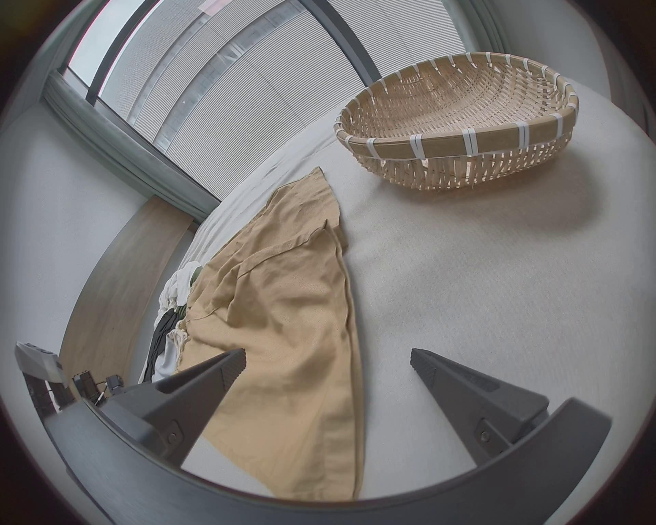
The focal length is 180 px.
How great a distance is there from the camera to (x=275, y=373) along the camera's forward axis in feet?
0.453

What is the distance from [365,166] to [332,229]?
0.258ft

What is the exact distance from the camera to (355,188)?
0.223 metres

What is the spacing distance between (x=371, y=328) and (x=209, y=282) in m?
0.319

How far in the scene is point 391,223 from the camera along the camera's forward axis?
0.157 m

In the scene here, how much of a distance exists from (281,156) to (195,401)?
33.30 inches

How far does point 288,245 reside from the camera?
0.600 feet

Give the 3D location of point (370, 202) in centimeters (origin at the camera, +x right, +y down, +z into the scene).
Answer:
(4.9, -6.9, 19.0)

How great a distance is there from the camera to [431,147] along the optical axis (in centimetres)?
8.4

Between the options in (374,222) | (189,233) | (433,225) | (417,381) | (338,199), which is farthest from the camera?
(189,233)

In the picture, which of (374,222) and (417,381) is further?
(374,222)

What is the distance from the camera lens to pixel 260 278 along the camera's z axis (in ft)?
0.604

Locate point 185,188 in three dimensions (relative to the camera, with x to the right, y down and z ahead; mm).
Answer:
(-1028, -536, 1003)

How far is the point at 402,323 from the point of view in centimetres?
10.9

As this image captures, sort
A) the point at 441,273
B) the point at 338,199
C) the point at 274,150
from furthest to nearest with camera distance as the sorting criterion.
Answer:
the point at 274,150, the point at 338,199, the point at 441,273

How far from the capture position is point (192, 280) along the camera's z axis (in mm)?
479

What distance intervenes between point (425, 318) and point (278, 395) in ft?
0.467

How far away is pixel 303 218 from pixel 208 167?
1.297 m

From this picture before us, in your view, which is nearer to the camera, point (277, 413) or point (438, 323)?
point (438, 323)

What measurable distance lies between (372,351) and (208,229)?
950mm

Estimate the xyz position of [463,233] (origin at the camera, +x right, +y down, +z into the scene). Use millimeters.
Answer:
(101, -21, 110)

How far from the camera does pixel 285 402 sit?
0.130 metres

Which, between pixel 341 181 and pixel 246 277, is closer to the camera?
pixel 246 277
